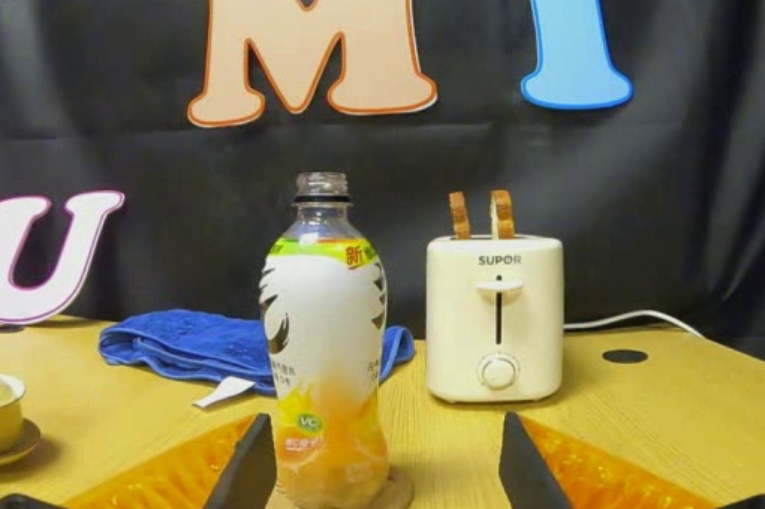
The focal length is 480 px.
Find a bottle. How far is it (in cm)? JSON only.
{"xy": [325, 283], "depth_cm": 21.9}
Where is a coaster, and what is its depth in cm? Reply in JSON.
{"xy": [398, 490], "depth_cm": 26.9}
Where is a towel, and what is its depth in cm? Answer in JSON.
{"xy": [192, 343], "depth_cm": 51.0}
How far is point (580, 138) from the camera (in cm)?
64.5
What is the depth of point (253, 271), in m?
0.683
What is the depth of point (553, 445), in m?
0.125
